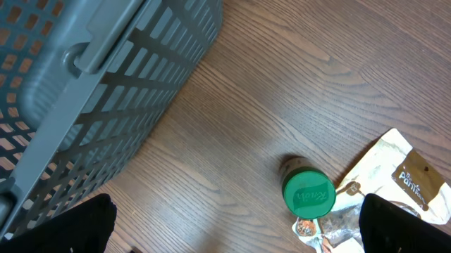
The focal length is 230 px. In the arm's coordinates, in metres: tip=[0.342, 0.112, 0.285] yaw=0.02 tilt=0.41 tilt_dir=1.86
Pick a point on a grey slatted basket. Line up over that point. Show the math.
Grey slatted basket: at (101, 56)
Spot straight below the gripper: (246, 136)
Offset right in the picture ≈ -0.080 m
Offset up in the picture ≈ 0.074 m
Picture right, in the arm's axes = (cos(yaw), sin(yaw)) = (cos(0.02), sin(0.02)) = (1.000, 0.020)
Picture up, in the arm's axes = (-sin(yaw), cos(yaw)) = (-0.020, 1.000)
Move = offset right × picture right + offset up × picture up = -0.080 × (1.000, 0.020) + 0.074 × (-0.020, 1.000) = (-0.081, 0.072) m
Goal = tip + move = (0.342, 0.112) + (-0.081, 0.072) = (0.261, 0.184) m
Length of the move = √((-0.081)² + 0.072²) = 0.108 m
Lined up before the move (within 0.02 m)? 0.108 ≥ 0.02, so no
